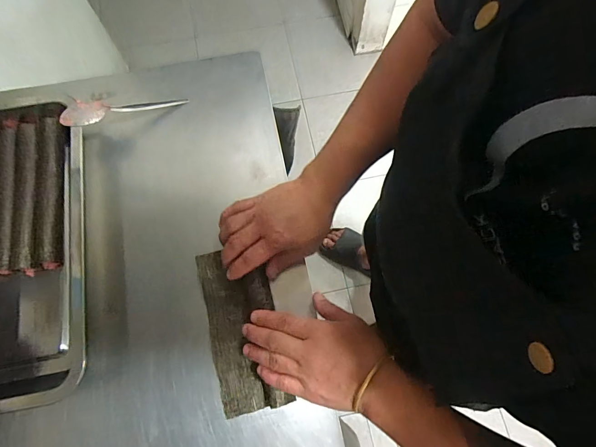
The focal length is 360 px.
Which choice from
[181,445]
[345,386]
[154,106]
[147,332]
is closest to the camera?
[345,386]

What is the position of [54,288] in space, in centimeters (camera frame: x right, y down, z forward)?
(-31.4, 8.3, 46.4)

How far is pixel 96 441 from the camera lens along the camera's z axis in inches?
16.24

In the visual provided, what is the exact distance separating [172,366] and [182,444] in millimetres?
89

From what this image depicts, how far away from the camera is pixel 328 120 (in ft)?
4.782

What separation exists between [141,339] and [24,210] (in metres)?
0.229

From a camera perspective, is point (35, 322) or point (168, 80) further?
point (168, 80)

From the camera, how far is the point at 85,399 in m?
0.414

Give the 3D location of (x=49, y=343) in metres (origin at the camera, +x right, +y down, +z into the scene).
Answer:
(-0.306, 0.147, 0.443)

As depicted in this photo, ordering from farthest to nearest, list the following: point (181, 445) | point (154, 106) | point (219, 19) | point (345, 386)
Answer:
point (219, 19), point (154, 106), point (181, 445), point (345, 386)

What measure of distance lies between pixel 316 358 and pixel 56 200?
0.410m

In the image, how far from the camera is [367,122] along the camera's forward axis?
0.405 m

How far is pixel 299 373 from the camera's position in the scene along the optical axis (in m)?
0.388

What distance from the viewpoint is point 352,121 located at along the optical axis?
41.6 cm

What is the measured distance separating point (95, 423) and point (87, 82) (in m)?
0.475

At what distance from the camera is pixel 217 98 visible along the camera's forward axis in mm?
567

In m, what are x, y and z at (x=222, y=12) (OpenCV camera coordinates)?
(-0.378, -1.058, 1.808)

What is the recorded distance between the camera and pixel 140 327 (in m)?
0.477

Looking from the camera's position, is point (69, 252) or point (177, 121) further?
point (177, 121)

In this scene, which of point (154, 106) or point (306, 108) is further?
point (306, 108)

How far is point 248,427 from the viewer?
1.402 feet

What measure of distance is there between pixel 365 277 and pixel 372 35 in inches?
38.32

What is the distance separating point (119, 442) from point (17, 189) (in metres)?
0.353
